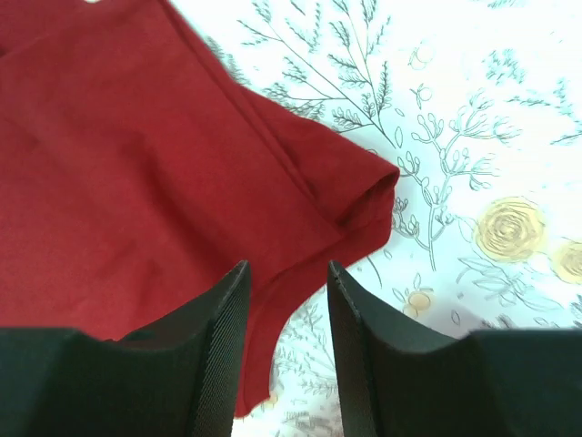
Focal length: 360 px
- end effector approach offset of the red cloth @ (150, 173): 84 mm.
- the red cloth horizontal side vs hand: Left.
